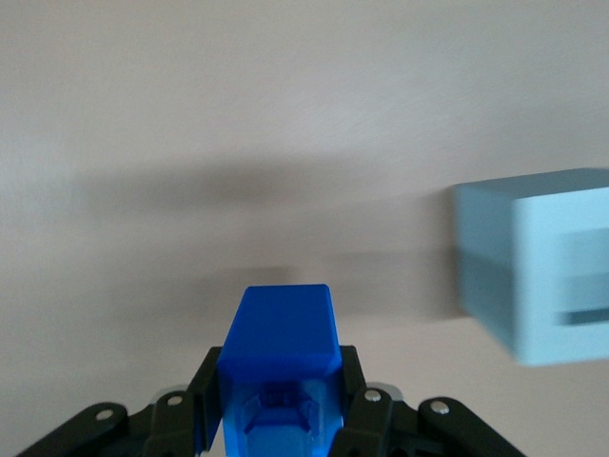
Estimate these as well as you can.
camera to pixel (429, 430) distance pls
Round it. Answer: The camera is 0.10 m from pixel (429, 430).
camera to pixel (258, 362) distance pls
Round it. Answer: The camera is 0.12 m from pixel (258, 362).
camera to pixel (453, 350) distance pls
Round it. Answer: The camera is 0.27 m from pixel (453, 350).
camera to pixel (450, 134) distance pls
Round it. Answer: The camera is 0.24 m from pixel (450, 134).
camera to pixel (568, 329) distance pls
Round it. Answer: The camera is 0.19 m from pixel (568, 329).
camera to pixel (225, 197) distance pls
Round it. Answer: The camera is 0.25 m from pixel (225, 197).
